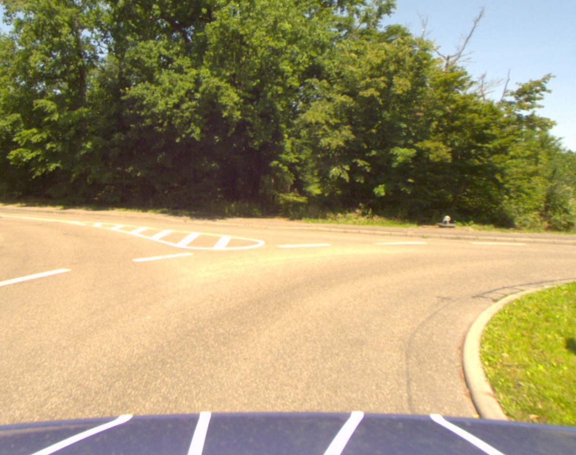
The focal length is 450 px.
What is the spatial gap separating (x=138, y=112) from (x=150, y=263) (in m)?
14.5

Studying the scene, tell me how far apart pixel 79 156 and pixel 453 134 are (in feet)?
59.2

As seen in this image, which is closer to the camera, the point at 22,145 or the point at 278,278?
the point at 278,278

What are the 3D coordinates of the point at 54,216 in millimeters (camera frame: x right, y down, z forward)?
(-11624, -474, 20695)

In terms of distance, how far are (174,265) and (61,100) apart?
84.4ft

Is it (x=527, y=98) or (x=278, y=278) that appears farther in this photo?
(x=527, y=98)

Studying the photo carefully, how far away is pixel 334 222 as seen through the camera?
66.2ft

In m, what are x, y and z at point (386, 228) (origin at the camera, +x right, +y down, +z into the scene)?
(3.50, -0.02, 17.92)

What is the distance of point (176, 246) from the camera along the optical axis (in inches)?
464

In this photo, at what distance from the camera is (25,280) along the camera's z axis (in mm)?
7335

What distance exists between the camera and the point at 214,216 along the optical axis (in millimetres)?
22194

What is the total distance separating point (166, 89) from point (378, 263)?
1280 centimetres

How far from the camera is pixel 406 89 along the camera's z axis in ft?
57.2

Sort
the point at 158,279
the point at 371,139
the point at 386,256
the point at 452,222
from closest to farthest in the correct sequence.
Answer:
the point at 158,279
the point at 386,256
the point at 452,222
the point at 371,139

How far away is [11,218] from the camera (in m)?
18.9

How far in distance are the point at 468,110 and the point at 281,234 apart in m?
8.02

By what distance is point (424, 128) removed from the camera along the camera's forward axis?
1782cm

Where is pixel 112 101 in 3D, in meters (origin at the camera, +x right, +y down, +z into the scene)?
(-9.58, -6.85, 22.72)

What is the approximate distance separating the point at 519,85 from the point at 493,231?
264 inches

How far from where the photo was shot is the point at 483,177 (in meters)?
19.1

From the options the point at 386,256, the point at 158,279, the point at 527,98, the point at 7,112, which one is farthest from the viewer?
the point at 7,112

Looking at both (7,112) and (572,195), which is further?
(7,112)

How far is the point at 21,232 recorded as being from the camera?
45.4ft
